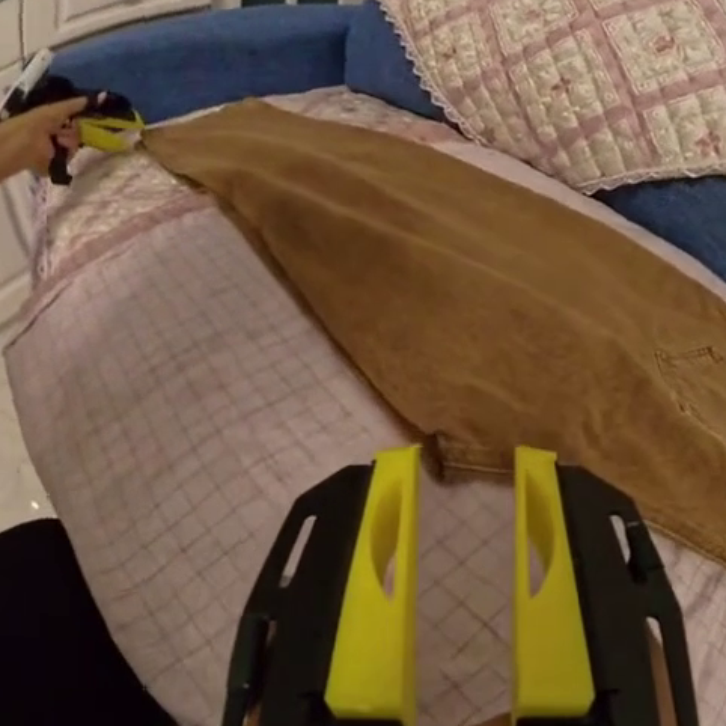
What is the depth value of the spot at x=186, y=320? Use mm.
Maybe 712mm.
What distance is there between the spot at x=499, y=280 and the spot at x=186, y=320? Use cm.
Around 53.1cm, point to point.
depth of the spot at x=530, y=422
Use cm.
The depth is 48.7cm.
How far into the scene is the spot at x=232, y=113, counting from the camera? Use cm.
Its depth is about 151.7cm.
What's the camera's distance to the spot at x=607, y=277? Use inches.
Roughly 30.9in from the viewpoint.
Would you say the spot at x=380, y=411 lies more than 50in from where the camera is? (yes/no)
No.
